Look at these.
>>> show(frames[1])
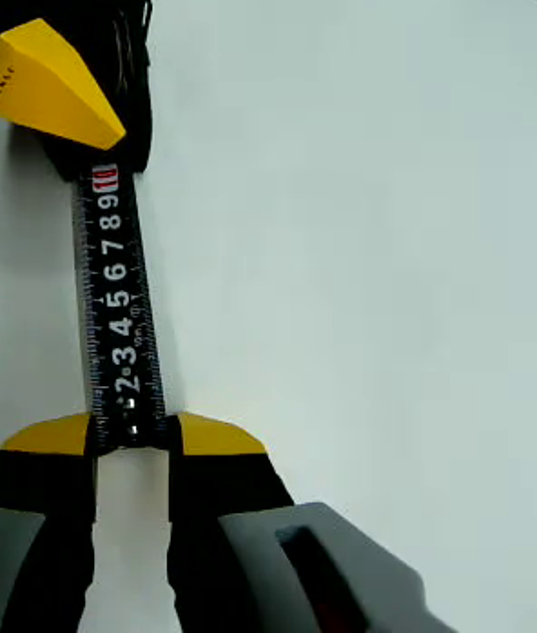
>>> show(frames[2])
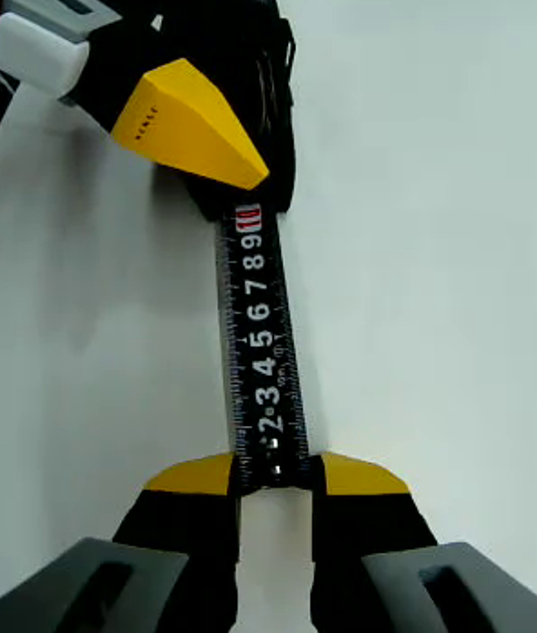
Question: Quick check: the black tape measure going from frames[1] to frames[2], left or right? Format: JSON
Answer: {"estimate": "right"}

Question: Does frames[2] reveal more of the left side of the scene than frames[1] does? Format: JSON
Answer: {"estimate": "yes"}

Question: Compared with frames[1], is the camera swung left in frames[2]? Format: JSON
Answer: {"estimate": "yes"}

